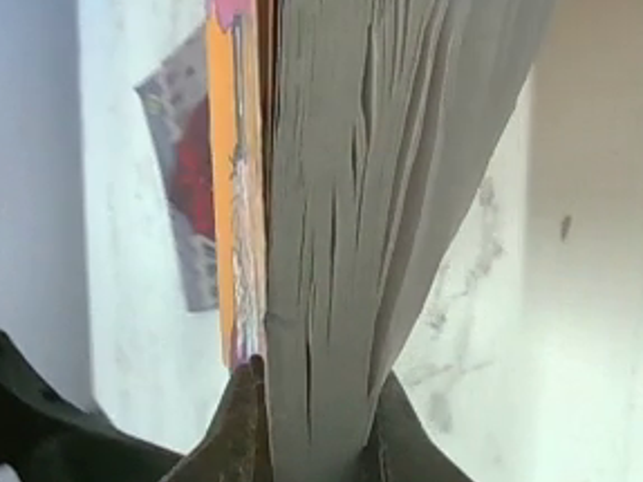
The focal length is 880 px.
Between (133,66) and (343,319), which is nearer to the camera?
(343,319)

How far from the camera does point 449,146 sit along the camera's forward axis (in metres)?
0.099

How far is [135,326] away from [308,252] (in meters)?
0.536

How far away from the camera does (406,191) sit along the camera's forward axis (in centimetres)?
9.8

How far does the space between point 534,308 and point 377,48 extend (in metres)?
0.160

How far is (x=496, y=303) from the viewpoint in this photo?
0.253 metres

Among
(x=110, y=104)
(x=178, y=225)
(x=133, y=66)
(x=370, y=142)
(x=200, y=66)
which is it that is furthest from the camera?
(x=110, y=104)

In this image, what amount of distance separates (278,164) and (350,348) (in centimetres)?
2.4

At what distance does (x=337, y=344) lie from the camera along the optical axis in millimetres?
101

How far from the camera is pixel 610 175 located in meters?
0.210

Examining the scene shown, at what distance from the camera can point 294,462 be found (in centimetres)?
10.0

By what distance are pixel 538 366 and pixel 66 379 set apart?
0.629 m

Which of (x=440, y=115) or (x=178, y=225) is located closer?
(x=440, y=115)

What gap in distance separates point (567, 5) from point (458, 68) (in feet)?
0.449

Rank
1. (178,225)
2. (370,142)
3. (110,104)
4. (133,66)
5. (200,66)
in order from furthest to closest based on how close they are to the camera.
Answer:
(110,104) → (133,66) → (178,225) → (200,66) → (370,142)

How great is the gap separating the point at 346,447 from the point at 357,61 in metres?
0.044

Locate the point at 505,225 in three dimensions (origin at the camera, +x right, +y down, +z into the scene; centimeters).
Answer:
(5.2, -0.4, 24.7)

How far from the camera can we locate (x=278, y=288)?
9.6cm

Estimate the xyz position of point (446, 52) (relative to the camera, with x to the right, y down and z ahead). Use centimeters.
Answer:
(1.4, -2.0, 9.5)

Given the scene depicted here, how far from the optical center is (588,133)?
8.52 inches

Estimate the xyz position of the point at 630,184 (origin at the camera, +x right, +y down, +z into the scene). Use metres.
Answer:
(0.073, -0.013, 0.205)

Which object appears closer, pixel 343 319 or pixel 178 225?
pixel 343 319

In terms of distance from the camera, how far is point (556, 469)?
0.770ft
